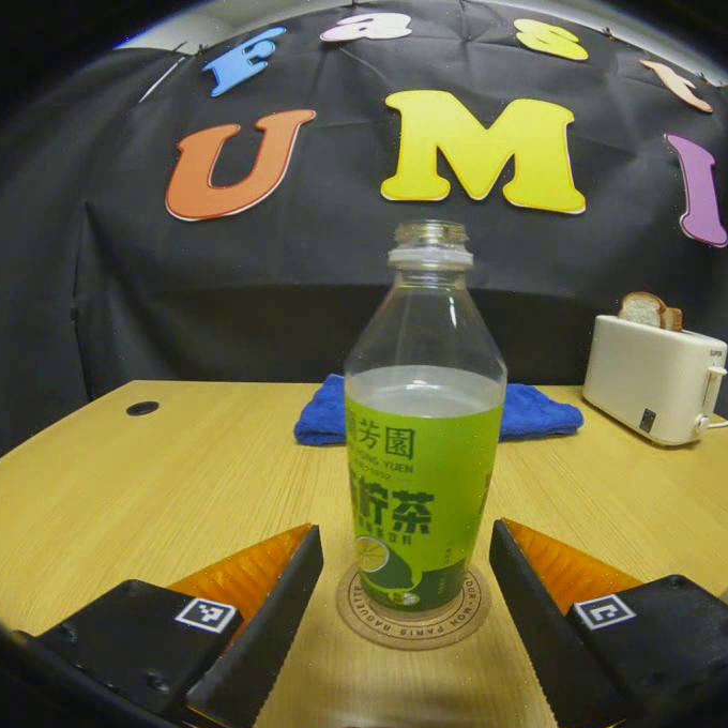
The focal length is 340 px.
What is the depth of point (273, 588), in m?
0.092
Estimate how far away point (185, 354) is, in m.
0.539
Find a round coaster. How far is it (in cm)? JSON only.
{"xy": [443, 627], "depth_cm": 14.1}
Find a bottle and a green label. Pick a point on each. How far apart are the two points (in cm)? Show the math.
Bottle: at (425, 370), depth ≈ 10.8 cm
Green label: at (420, 456), depth ≈ 11.1 cm
Offset in the image plane ≈ 3.2 cm
Depth offset = 11.1 - 10.8 = 0.3 cm
Straight-line distance = sqrt(offset in the image plane^2 + depth offset^2) = sqrt(3.2^2 + 0.3^2) = 3.2 cm
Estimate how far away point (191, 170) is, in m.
0.422
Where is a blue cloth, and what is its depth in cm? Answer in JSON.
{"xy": [539, 415], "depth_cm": 39.2}
